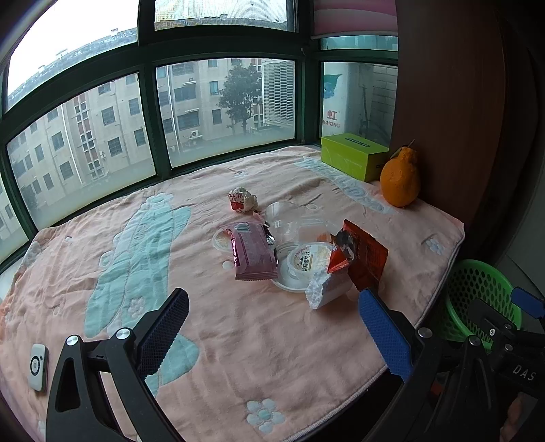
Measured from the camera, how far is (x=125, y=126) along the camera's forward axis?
0.489 meters

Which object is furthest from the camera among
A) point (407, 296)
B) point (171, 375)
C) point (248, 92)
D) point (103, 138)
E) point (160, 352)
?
point (248, 92)

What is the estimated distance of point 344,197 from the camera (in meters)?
0.487

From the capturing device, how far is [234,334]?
23.6 cm

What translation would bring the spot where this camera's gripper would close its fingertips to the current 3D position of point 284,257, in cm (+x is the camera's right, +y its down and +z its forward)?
(2.0, 0.7, 19.9)

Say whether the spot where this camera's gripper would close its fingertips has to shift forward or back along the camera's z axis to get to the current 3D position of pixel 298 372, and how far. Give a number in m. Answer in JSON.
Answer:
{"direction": "forward", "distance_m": 0.063}

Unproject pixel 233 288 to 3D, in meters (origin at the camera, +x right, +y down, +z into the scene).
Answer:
(-0.056, 0.084, 0.295)

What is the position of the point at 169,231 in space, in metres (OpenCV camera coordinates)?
(-0.220, -0.001, 0.411)

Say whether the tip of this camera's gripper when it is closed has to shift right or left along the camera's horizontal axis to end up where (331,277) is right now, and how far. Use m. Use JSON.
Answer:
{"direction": "right", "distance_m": 0.067}

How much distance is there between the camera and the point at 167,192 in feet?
1.800

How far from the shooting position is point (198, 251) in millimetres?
358

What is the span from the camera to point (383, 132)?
3.448 feet

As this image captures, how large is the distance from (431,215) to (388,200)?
0.122 metres

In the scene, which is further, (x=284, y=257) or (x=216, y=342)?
(x=284, y=257)

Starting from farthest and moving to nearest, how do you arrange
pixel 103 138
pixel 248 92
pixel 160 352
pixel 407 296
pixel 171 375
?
1. pixel 248 92
2. pixel 103 138
3. pixel 407 296
4. pixel 171 375
5. pixel 160 352

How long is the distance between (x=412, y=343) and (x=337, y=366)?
0.178 metres

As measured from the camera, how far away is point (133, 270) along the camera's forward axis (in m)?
0.321

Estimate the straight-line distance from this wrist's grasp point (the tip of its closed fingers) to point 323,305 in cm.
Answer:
14.0

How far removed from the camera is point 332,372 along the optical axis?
18.9 cm

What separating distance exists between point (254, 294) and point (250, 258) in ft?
0.175

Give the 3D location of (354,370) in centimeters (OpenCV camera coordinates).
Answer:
(9.3, 15.8, 18.7)

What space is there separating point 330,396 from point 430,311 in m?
0.204

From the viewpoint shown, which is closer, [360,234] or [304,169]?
[360,234]

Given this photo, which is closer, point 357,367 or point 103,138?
point 357,367

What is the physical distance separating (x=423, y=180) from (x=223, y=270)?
530 millimetres

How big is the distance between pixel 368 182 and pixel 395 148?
13.1 cm

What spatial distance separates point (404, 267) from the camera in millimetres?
300
